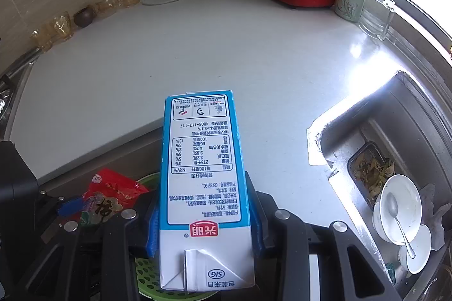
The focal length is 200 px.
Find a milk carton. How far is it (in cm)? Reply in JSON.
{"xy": [206, 253], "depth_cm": 7.0}
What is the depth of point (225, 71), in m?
0.299
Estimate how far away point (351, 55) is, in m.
0.301
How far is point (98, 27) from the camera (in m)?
0.491
